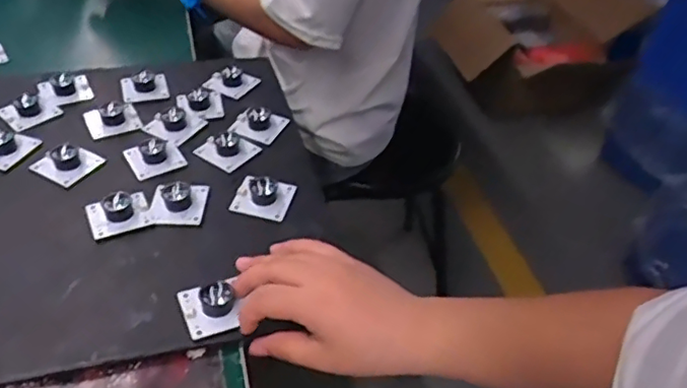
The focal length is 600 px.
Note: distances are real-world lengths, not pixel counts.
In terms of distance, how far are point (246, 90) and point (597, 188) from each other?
0.992 m

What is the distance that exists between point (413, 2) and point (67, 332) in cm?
69.5

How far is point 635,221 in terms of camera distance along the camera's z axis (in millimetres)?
1348

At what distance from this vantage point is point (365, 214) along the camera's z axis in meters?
1.344

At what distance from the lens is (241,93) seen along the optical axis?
615mm

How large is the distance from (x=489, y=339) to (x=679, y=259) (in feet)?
3.983

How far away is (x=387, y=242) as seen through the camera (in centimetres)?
145.1

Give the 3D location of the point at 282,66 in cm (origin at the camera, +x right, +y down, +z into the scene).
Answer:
(-9.1, -19.0, 89.3)

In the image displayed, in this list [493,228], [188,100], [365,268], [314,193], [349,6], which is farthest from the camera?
[493,228]

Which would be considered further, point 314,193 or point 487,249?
point 487,249

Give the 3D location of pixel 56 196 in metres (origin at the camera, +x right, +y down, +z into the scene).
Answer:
(-0.230, 0.002, 0.478)

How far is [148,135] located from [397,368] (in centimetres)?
31.2

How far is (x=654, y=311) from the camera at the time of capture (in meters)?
0.366

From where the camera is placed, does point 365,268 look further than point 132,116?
No

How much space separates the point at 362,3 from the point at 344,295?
52.2 centimetres

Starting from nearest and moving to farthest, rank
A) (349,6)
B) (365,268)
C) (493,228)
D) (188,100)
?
1. (365,268)
2. (188,100)
3. (349,6)
4. (493,228)

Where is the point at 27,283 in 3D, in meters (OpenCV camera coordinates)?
(-0.218, 0.062, 0.413)

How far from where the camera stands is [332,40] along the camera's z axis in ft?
2.434

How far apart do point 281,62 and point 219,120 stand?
342 mm

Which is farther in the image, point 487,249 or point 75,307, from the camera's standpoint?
point 487,249

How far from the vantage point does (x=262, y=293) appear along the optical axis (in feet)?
1.217

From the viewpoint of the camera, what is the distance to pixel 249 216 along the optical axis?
18.81 inches

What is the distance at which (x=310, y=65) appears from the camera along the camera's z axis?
85.8 cm
